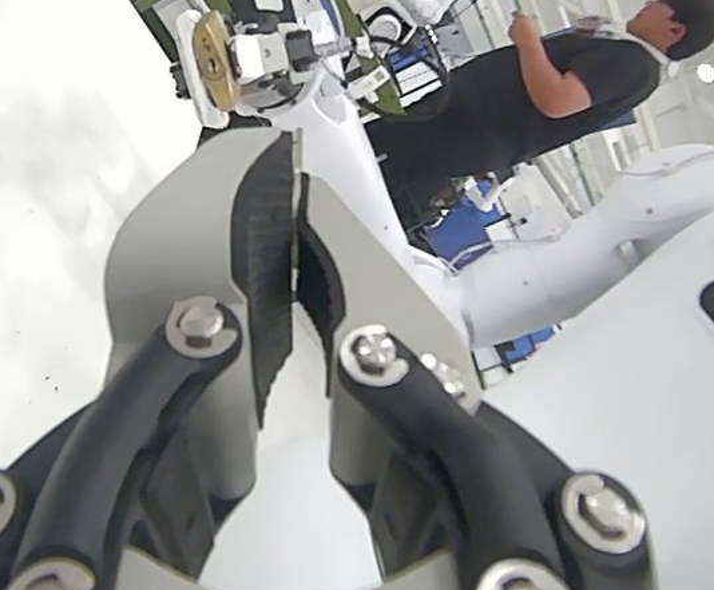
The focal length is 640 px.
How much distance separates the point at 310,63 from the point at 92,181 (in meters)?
0.27

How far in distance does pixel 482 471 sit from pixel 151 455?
0.128ft

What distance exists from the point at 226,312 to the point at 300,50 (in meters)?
0.29

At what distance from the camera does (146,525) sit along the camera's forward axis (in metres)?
0.08

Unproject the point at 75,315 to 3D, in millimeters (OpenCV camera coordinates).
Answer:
(-204, 16, 459)

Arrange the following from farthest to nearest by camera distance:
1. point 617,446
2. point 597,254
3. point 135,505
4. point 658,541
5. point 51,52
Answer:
point 597,254 > point 51,52 > point 617,446 > point 658,541 > point 135,505

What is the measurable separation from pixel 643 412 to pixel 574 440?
47mm

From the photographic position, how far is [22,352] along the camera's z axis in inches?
15.65

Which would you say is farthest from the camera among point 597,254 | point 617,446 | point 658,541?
point 597,254

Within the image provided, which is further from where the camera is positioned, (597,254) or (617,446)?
(597,254)

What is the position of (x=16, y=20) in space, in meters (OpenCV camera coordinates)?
(-0.296, -0.235, 0.503)

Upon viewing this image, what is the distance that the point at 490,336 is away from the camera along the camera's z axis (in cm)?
65.9

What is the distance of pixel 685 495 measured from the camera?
1.229 feet

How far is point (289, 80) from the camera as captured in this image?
1.165 ft

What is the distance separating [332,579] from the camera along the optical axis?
1.439 feet

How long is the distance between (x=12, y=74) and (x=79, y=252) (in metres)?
0.16

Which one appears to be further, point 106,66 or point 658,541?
point 106,66

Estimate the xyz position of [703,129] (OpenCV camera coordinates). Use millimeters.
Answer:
(3237, -1531, 5954)

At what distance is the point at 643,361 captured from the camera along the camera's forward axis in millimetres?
428

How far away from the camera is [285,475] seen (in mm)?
509

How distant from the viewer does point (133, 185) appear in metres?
0.60

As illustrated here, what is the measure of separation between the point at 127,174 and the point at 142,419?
1.874 feet
